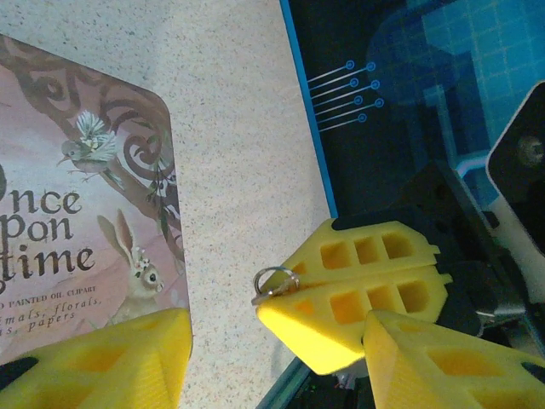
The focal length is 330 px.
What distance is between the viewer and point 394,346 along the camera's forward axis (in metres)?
0.071

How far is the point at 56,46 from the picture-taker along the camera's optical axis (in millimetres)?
255

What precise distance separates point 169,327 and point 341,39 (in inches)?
28.49

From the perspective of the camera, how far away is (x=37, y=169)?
15.1 centimetres

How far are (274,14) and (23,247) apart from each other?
62.1cm

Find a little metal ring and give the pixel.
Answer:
(274, 279)

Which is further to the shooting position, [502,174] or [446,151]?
[446,151]

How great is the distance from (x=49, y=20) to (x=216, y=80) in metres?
0.200

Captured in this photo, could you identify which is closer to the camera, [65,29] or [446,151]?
[65,29]

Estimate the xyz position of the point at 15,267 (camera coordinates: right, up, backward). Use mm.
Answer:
(-108, -27, -137)

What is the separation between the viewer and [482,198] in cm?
59.4

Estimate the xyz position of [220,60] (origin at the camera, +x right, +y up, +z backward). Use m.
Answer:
(-0.070, 0.192, -0.441)

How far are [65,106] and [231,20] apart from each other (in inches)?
15.25

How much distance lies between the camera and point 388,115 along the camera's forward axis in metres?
0.654

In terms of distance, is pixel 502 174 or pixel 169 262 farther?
pixel 169 262

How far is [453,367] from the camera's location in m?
0.071

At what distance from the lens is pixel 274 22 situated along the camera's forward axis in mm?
614

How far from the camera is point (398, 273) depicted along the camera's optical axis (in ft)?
0.384
